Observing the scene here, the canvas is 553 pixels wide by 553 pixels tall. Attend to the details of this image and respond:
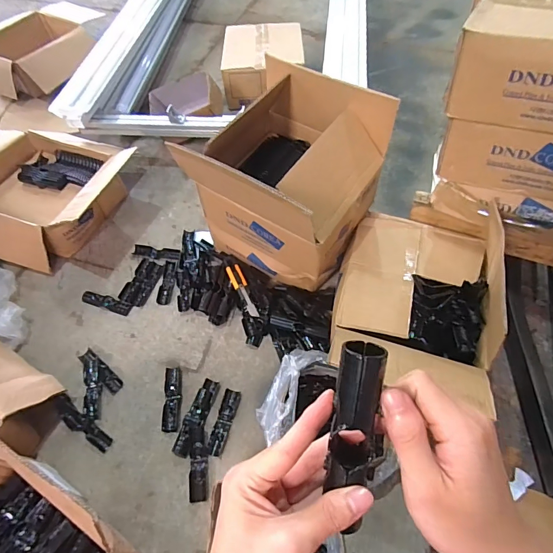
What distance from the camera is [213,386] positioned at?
0.834 metres

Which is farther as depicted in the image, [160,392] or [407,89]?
[407,89]

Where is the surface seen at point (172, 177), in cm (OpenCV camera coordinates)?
(-32.9, -31.4, 124.6)

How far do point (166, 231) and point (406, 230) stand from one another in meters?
0.633

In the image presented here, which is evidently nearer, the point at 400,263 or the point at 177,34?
the point at 400,263

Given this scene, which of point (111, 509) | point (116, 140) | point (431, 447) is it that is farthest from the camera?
point (116, 140)

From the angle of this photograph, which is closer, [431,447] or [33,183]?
[431,447]

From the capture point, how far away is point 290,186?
2.344ft

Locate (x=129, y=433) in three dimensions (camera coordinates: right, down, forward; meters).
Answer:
(-0.296, 0.315, 0.793)

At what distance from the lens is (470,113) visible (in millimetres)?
655

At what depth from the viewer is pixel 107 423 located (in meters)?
0.816

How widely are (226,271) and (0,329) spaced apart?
0.518 metres

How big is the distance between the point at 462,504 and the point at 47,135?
4.352ft

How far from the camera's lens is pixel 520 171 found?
2.251 ft

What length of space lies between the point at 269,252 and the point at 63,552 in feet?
2.017

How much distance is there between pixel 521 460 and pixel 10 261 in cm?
128.0

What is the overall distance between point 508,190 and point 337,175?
317mm

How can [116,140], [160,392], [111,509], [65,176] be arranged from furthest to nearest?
[116,140], [65,176], [160,392], [111,509]

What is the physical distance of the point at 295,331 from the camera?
0.869 metres

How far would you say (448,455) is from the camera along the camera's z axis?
0.244 metres

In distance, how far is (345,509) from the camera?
10.03 inches

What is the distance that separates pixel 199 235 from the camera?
3.538 feet

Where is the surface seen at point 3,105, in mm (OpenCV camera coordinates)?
(-1040, -649, 1504)
